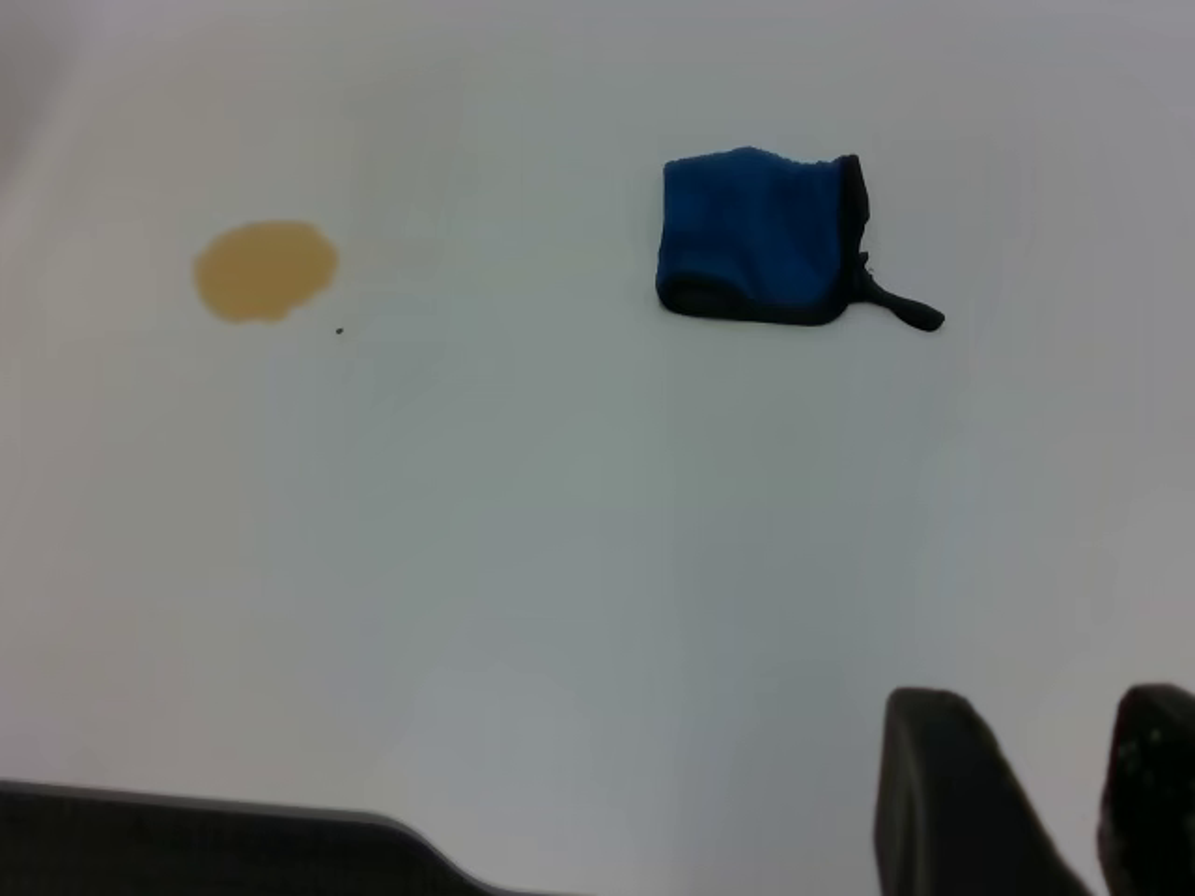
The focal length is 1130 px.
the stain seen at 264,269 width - 0.08 metres.
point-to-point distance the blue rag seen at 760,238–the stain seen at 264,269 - 0.27 metres.
